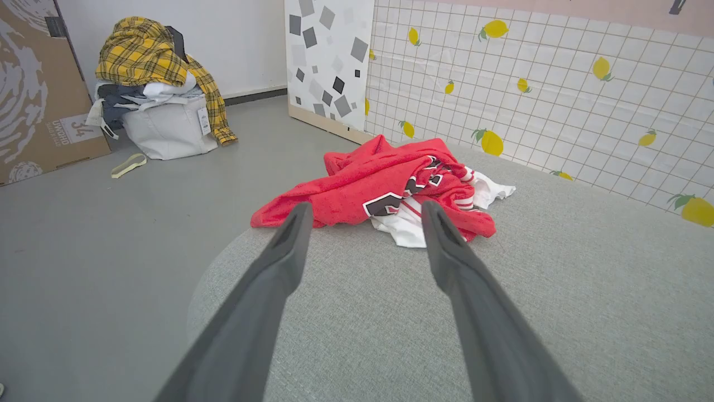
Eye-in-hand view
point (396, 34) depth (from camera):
102.7 cm
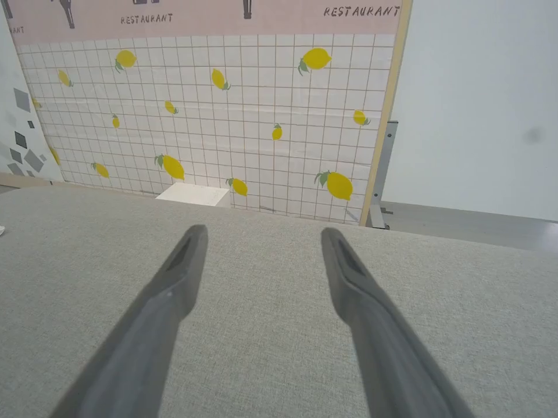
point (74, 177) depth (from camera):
115.5 cm
